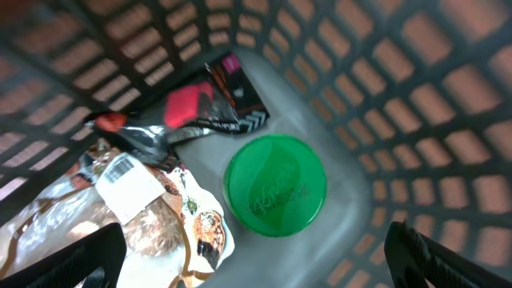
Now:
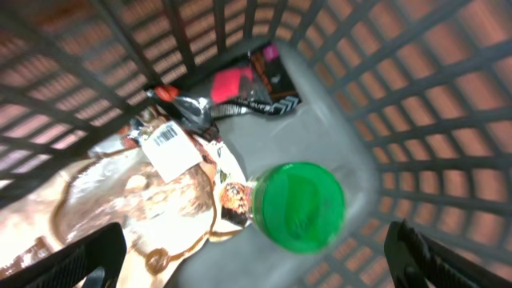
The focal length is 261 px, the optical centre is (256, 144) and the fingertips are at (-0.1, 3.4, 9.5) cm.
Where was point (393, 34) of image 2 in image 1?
[364, 30]
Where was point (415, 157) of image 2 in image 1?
[405, 164]
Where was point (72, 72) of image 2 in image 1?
out of view
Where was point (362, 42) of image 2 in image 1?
[330, 42]
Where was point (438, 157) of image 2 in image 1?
[429, 163]
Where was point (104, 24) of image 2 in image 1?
[4, 60]
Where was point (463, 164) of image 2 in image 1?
[459, 171]
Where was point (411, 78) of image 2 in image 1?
[391, 78]
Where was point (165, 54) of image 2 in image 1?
[106, 81]
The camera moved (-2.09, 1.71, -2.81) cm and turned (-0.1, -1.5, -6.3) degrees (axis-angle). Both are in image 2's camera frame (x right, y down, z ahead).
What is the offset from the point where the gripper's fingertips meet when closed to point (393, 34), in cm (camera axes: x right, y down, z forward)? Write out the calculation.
Same point in image 1: (364, 30)
Lens distortion: small
With the camera's turn undone = (364, 30) rotated by (0.1, 1.5, 6.3) degrees = (384, 41)
Parallax in x = 384 - 393 = -9 px, too small to triangulate
Estimated depth: about 17.9 cm
Right of the camera: about 9.5 cm
Down from the camera: about -7.7 cm
Offset = (right, down, depth) - fingertips = (9.5, -7.7, 17.9) - (-0.1, 3.4, 9.5) = (9.6, -11.1, 8.4) cm
Between the fingers? no
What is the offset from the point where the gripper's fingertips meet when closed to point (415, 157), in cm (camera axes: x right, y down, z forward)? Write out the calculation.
Same point in image 1: (405, 164)
Lens distortion: small
With the camera's turn undone = (405, 164) rotated by (0.1, 1.5, 6.3) degrees = (411, 181)
Parallax in y = 181 - 157 = 24 px
Pixels from centre = 181 - 144 = 37 px
Depth = (focal length * move down - pixels from centre * move ahead) / parallax = (261 * 1.71 - 37 * (-2.81)) / 24 = (446.31 - (-103.97)) / 24 = 550.28 / 24 = 22.9 cm
Right of the camera: about 14.1 cm
Down from the camera: about 1.1 cm
Offset = (right, down, depth) - fingertips = (14.1, 1.1, 22.9) - (-0.1, 3.4, 9.5) = (14.2, -2.3, 13.4) cm
Between the fingers? no
